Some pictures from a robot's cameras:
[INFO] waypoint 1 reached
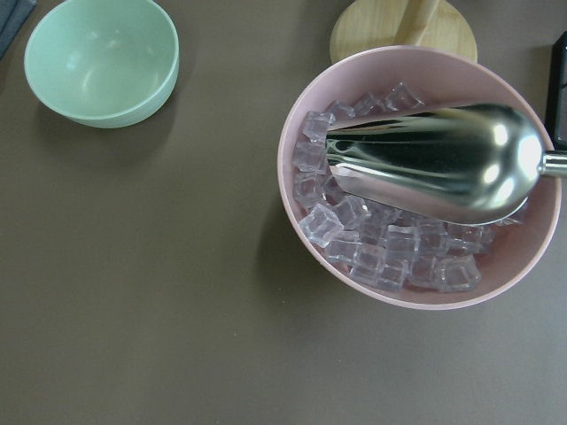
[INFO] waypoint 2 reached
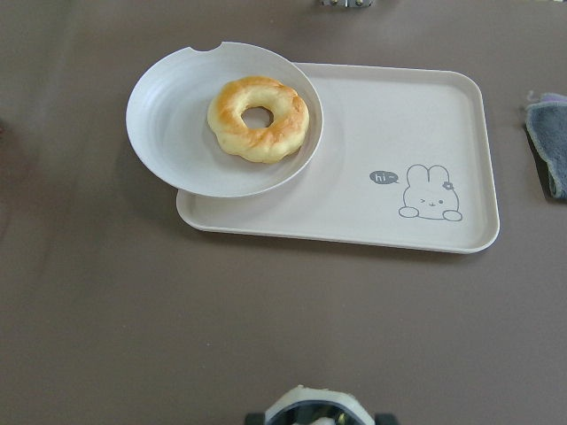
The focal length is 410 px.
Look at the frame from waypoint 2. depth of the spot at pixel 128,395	333 millimetres
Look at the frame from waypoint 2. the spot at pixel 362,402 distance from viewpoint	325 millimetres
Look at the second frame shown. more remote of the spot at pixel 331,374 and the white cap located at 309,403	the spot at pixel 331,374
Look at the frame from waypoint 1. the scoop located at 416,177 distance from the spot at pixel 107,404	303 millimetres
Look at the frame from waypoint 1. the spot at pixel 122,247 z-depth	368 millimetres
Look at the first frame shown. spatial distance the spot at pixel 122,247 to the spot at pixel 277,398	188 millimetres
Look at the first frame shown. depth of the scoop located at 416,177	299 millimetres
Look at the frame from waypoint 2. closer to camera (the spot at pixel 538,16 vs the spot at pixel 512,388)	the spot at pixel 512,388
